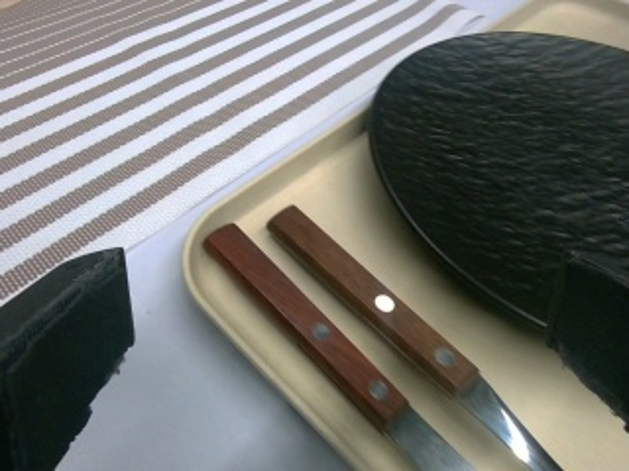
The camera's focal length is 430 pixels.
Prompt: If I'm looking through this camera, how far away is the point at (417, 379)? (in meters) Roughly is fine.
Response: That's 0.15 metres.

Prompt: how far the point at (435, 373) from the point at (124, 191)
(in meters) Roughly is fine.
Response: That's roughly 0.16 metres.

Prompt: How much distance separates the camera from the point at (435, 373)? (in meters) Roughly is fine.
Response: Its depth is about 0.14 metres.

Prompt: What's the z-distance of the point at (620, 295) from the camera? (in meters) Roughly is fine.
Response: Depth: 0.07 metres.

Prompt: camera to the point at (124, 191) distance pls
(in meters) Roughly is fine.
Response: Its depth is about 0.20 metres.

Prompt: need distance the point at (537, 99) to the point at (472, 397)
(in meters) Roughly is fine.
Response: They're about 0.18 metres apart.

